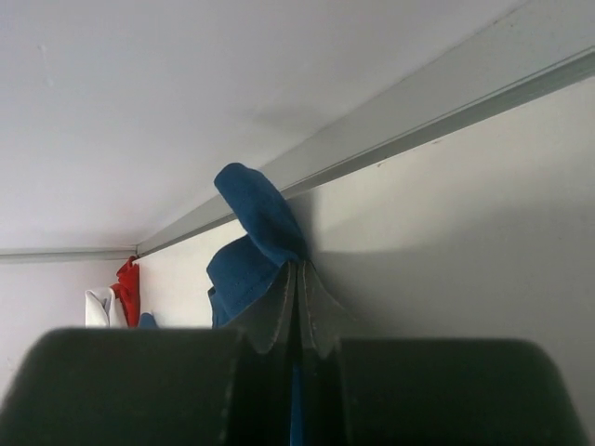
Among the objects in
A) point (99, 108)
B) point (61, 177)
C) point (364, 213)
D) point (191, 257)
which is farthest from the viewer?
point (191, 257)

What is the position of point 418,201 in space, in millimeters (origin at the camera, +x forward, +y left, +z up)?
(111, -37, 8)

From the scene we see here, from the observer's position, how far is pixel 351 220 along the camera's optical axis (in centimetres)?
13.8

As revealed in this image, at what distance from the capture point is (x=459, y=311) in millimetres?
97

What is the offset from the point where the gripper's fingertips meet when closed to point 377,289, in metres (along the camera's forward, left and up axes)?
(-0.025, -0.029, -0.004)

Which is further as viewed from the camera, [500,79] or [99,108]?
[99,108]

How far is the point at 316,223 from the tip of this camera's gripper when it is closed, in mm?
23

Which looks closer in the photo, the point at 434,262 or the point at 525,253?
the point at 525,253

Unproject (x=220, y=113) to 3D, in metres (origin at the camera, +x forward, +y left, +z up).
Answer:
(0.168, 0.036, 0.053)

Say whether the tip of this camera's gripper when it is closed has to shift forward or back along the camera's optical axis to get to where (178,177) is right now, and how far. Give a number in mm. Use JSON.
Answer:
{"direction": "forward", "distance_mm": 121}

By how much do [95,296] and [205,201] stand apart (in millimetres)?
405

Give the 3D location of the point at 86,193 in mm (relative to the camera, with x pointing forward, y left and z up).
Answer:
(313, 184, 30)

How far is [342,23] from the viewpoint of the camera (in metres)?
0.110

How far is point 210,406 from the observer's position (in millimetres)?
30

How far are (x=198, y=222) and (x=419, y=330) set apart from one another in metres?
0.294

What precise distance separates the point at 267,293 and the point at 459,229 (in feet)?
0.186

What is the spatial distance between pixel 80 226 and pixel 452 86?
519mm

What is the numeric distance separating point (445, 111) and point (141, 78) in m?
0.111

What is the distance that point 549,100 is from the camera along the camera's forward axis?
0.080 metres

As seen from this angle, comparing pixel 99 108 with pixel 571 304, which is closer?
pixel 571 304

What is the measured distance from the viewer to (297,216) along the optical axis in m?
0.167

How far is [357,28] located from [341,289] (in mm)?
91

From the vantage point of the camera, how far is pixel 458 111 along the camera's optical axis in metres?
0.118

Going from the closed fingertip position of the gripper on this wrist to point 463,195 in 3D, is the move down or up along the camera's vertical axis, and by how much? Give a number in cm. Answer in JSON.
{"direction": "up", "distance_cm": 2.6}

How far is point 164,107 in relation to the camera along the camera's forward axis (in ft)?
0.523

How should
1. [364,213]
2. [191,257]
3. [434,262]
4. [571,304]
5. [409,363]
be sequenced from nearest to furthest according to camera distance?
[409,363] < [571,304] < [434,262] < [364,213] < [191,257]

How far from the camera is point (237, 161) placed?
0.234 m
